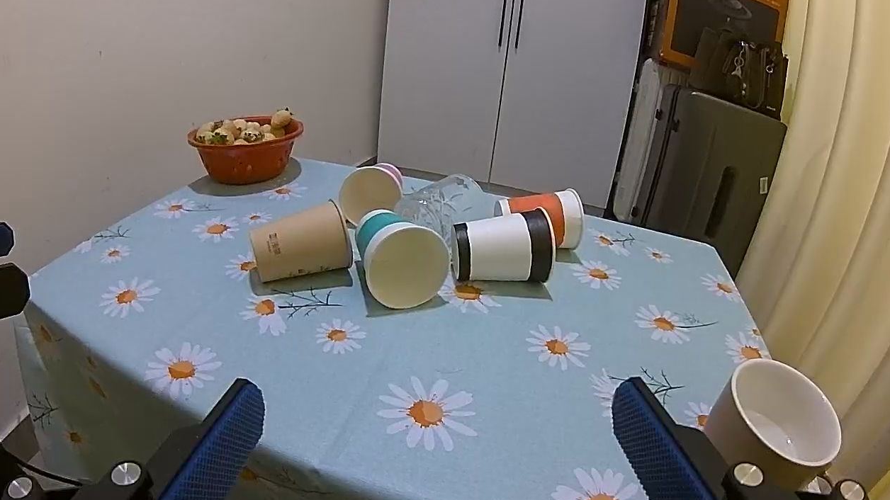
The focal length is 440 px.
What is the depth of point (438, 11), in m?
1.51
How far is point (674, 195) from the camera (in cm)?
112.1
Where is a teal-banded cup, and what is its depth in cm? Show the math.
Location: (402, 256)
Edges: (363, 266), (446, 246)
Span in the image = sqrt((446 - 363)^2 + (266 - 246)^2) = 85 px
True span: about 7.3 cm
Distance from the camera = focal length * true span / span in the image = 440 * 7.3 / 85 = 37.8 cm
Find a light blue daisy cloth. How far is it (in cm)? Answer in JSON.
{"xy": [438, 463], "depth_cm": 24.6}
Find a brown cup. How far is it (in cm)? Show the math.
Location: (304, 243)
Edges: (294, 214), (308, 274)
Span in the image = sqrt((308 - 294)^2 + (274 - 214)^2) = 62 px
True span: about 5.7 cm
Distance from the camera = focal length * true span / span in the image = 440 * 5.7 / 62 = 40.5 cm
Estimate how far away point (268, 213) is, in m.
0.53
